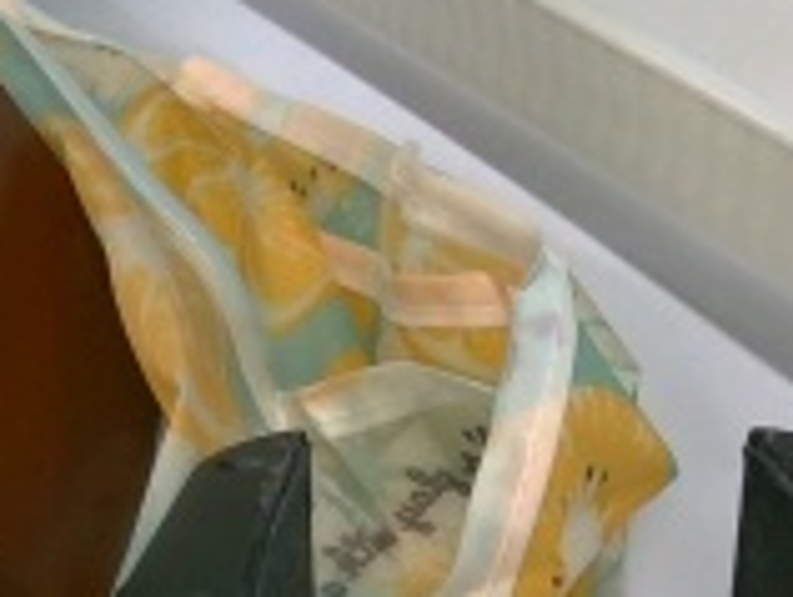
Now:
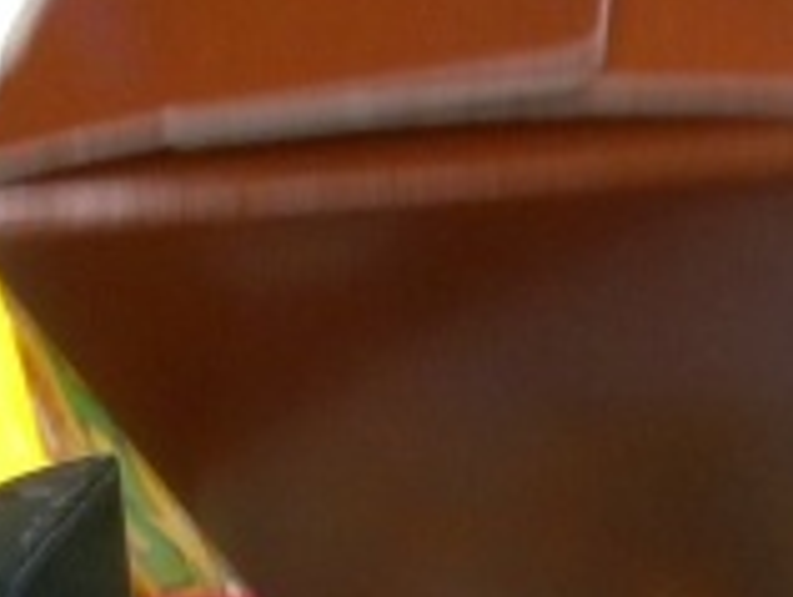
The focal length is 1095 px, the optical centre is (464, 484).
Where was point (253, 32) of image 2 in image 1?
moved
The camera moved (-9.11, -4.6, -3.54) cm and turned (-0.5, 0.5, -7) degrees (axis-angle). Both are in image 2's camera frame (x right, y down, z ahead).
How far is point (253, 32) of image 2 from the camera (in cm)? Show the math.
In image 1: it moved, so can't triangulate
Estimated depth ≈ 6.5 cm
